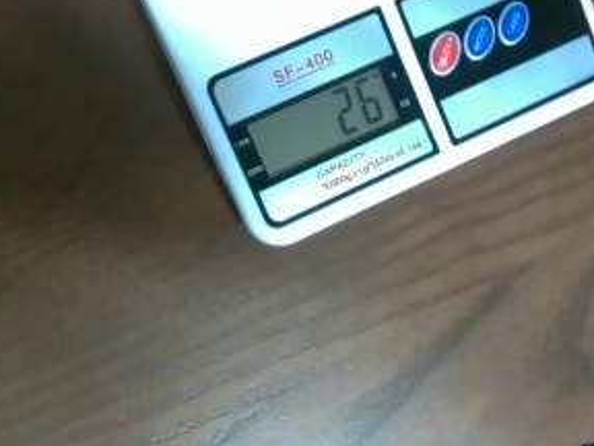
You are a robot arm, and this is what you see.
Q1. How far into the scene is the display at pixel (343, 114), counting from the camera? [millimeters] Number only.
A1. 232

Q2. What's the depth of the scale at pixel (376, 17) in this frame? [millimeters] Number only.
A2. 233

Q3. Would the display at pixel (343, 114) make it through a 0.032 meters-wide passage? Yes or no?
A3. yes

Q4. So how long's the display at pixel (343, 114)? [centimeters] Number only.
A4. 5.1

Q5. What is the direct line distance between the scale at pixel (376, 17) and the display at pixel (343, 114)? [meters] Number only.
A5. 0.036

